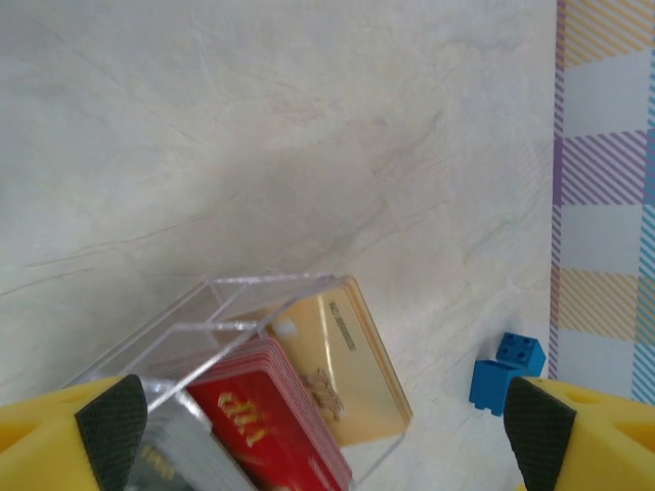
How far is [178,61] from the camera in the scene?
0.568ft

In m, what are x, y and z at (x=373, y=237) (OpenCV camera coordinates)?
(0.034, -0.006, 0.266)

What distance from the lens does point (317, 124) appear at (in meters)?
0.227

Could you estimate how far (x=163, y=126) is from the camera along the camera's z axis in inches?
6.72

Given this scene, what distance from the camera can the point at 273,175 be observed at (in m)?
0.210

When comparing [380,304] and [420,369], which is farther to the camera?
[420,369]

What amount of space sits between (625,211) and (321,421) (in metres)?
0.515

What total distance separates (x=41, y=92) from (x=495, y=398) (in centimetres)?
38.8

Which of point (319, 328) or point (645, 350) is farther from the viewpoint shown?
point (645, 350)

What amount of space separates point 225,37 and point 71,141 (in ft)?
0.279

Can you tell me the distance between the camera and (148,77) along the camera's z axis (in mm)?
165

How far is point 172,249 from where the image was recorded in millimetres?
177

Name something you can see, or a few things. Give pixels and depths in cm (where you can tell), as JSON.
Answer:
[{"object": "red card", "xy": [269, 408], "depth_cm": 14.9}, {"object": "clear tray", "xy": [237, 299]}, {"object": "tan card", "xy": [359, 361], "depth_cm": 16.4}]

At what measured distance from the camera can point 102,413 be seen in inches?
3.03

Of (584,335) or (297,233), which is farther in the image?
(584,335)

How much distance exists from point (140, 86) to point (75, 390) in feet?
0.420

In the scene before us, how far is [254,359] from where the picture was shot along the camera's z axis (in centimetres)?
14.1

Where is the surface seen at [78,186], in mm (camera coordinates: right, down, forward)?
(-92, -23, 151)
